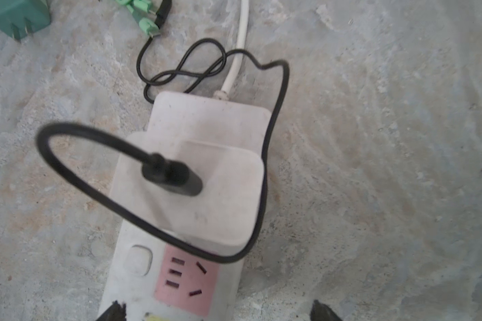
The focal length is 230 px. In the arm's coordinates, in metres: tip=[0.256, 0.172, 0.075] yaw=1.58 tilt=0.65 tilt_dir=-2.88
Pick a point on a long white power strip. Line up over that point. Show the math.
Long white power strip: at (122, 284)
Spot straight below the gripper: (227, 293)
Error right in the image: about -0.064 m
Error up in the image: about 0.003 m
Image right, in the arm's axes = (cos(yaw), sin(yaw)) = (cos(1.58), sin(1.58)) = (-0.009, 1.000)
Image up, in the arm's axes = (-sin(yaw), cos(yaw)) = (-1.000, -0.009)
Move = error right * image right + error up * image up = -0.064 * (-0.009, 1.000) + 0.003 * (-1.000, -0.009) = (-0.002, -0.064) m
Target = tip + move = (0.256, 0.172) + (-0.002, -0.064) = (0.254, 0.108) m
Length of the move = sqrt((-0.002)^2 + (-0.064)^2) = 0.064 m
Lined up already (within 0.02 m)? 0.064 >= 0.02, so no
